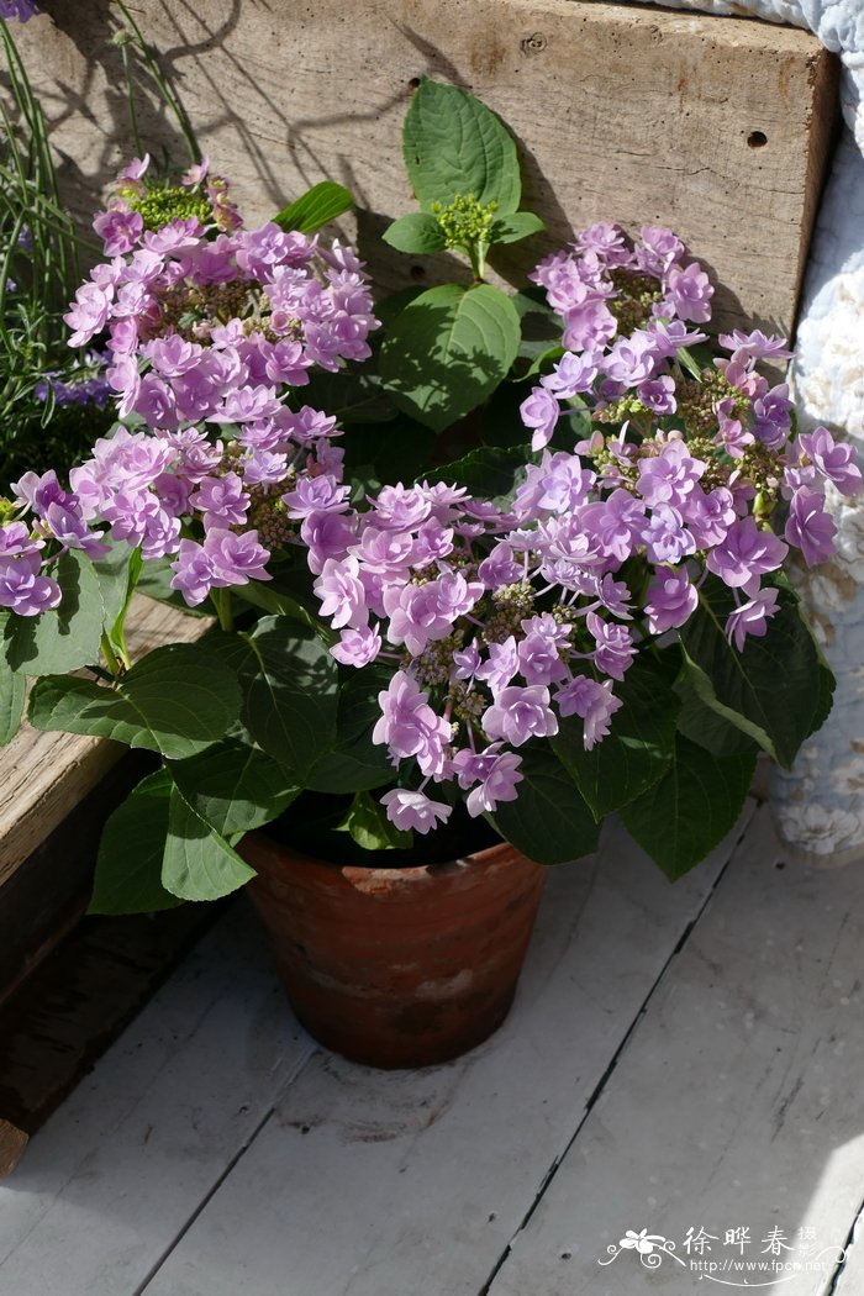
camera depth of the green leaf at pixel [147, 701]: 1.24 m
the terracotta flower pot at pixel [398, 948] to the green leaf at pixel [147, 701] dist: 0.28 m
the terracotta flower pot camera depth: 1.41 m
